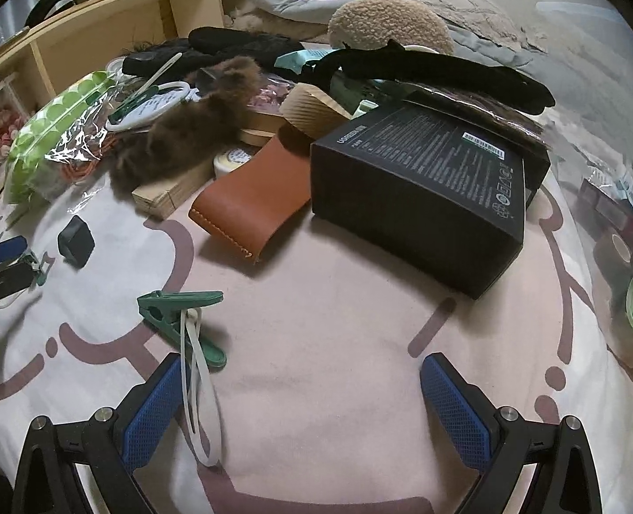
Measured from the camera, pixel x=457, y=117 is 15 centimeters away.
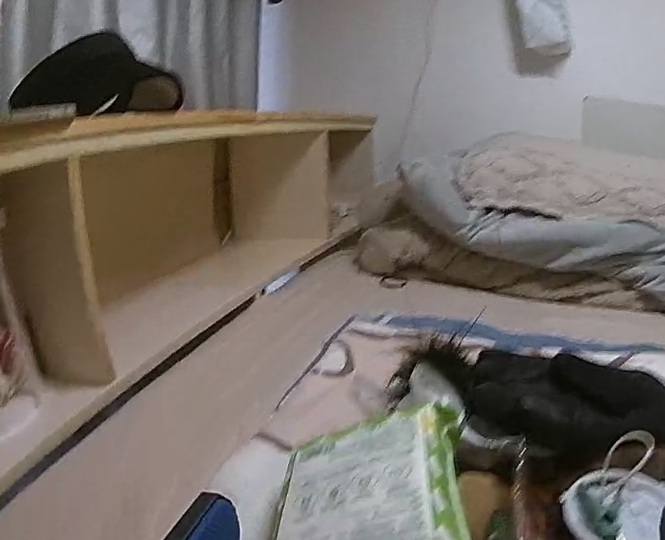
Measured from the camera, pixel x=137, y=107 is 56 centimeters away.
